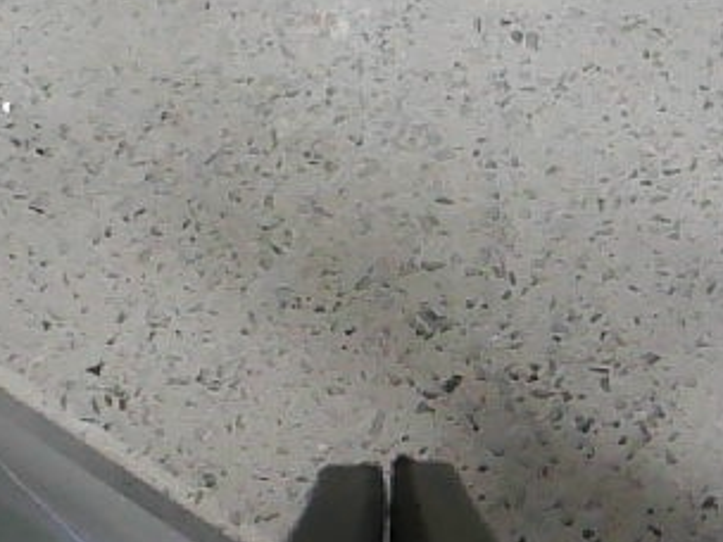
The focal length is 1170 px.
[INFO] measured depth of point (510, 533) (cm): 19.8
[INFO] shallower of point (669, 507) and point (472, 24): point (669, 507)
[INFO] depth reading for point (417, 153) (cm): 23.7
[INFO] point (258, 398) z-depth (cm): 21.3
